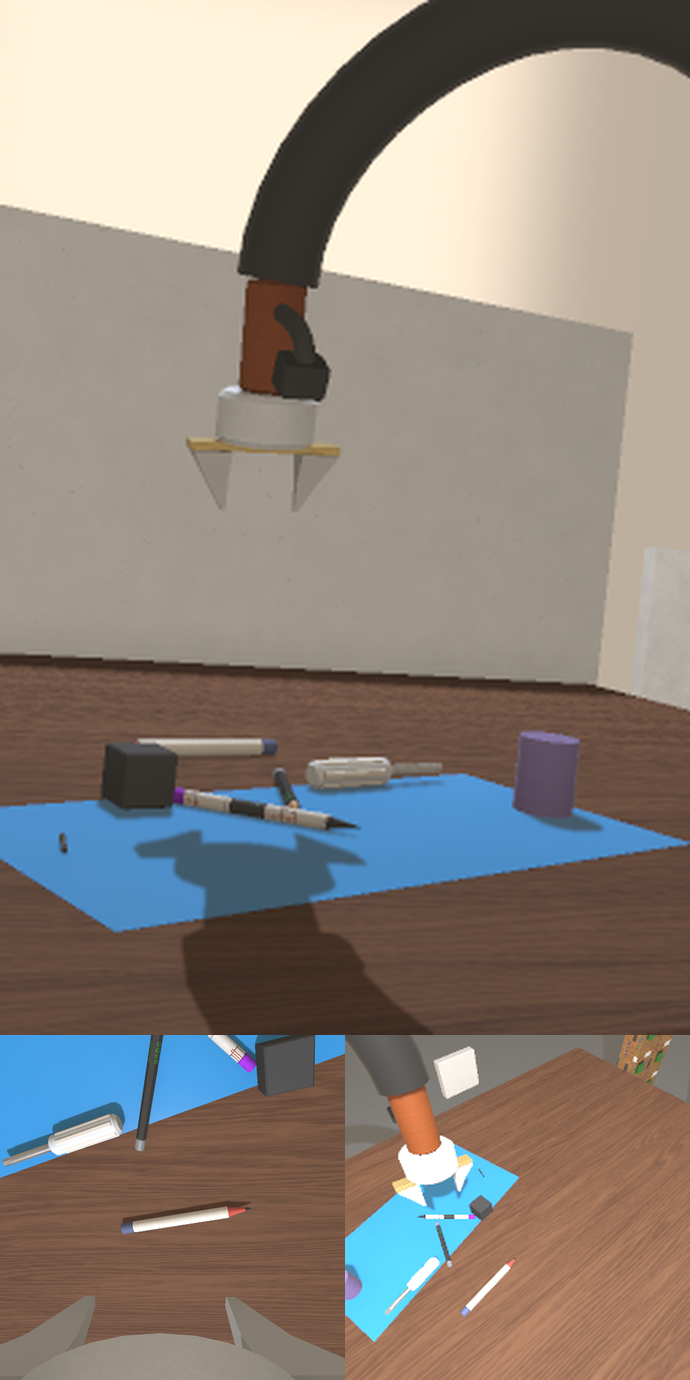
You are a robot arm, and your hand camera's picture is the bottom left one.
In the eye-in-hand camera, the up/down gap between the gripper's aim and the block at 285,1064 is 10.0 cm up.
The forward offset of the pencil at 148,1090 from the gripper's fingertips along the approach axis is 17.9 cm.
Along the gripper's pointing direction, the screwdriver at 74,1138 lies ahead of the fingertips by 18.1 cm.
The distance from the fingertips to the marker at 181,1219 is 20.7 cm.
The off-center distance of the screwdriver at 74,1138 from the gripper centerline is 8.2 cm left.
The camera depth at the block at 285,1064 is 21.3 cm.
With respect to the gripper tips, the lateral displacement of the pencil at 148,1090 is 1.2 cm left.
